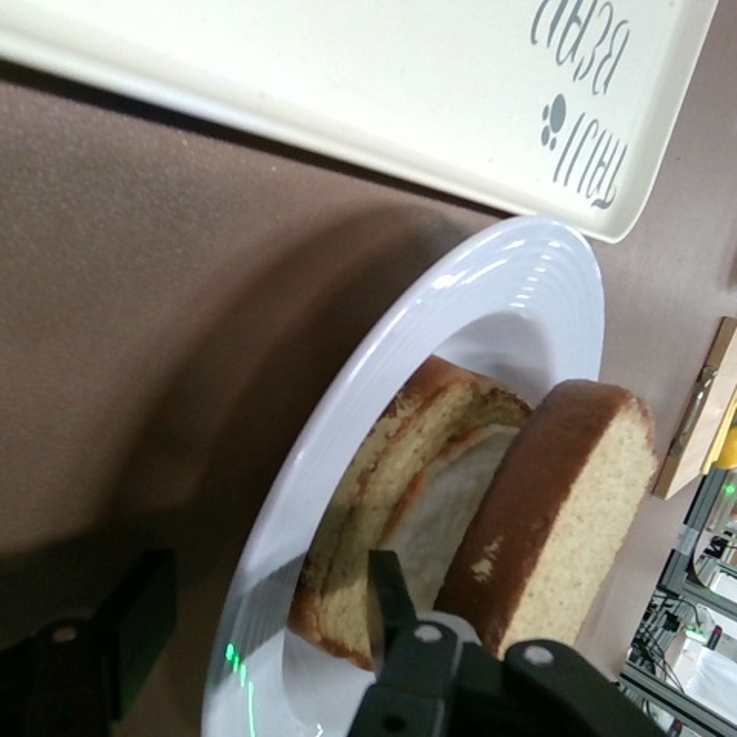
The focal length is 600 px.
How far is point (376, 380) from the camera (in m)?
0.138
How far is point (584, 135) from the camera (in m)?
0.249
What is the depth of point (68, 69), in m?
0.087
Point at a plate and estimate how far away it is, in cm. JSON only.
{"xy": [508, 307], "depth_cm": 19.1}
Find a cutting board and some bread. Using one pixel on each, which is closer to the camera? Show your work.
Cutting board: at (720, 387), depth ≈ 76.6 cm
Bread: at (441, 407), depth ≈ 18.2 cm
Depths: 18.2 < 76.6
Closer to the camera: bread
